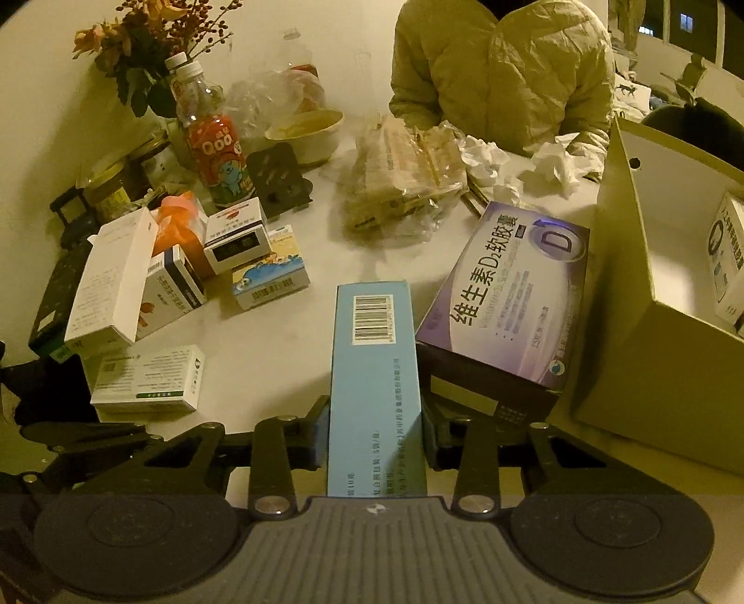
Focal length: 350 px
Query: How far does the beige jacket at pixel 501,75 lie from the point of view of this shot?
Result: Depth: 46.4 cm.
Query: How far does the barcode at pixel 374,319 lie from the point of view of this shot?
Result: Depth: 14.0 cm.
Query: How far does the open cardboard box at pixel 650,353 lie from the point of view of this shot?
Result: Depth: 12.4 cm.
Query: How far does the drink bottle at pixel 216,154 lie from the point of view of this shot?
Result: Depth: 35.8 cm.
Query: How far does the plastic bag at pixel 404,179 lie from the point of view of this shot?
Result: Depth: 33.3 cm.
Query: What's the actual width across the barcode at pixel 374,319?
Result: I'd say 1.6 cm.
